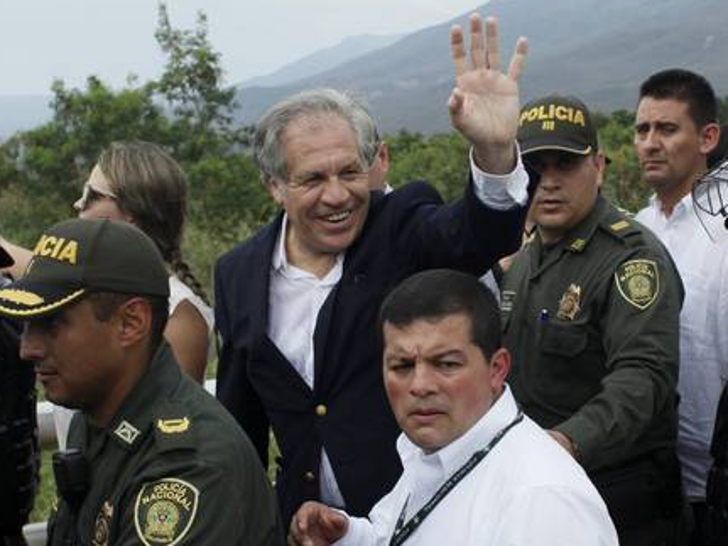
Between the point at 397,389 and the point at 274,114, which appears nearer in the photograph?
the point at 397,389

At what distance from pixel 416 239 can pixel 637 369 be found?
757 mm

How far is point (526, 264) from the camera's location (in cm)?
390

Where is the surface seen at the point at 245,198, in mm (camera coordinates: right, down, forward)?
(-2094, -1319, 20074)

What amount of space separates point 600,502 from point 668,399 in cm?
113

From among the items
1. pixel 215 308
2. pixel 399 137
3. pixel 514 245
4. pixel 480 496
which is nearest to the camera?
pixel 480 496

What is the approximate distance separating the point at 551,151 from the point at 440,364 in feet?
4.72

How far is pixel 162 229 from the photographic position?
3.93 m

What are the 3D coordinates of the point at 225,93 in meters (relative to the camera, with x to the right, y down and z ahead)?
(-2.96, -3.84, 24.29)

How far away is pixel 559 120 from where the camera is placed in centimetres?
374

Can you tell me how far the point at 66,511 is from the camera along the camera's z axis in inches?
99.4

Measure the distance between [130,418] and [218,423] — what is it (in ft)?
0.64

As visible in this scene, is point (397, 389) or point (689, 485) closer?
point (397, 389)

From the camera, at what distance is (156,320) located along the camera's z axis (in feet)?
8.40

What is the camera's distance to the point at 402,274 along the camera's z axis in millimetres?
3100

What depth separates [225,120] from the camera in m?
24.9

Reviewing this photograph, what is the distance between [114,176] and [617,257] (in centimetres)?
172

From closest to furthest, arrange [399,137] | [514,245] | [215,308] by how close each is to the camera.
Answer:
1. [514,245]
2. [215,308]
3. [399,137]

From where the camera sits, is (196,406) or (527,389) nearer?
(196,406)

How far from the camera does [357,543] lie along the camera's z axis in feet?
8.78

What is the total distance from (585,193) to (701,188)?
471 mm

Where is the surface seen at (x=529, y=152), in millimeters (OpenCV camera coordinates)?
(556, -403, 3754)

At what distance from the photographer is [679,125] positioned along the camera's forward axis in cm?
437
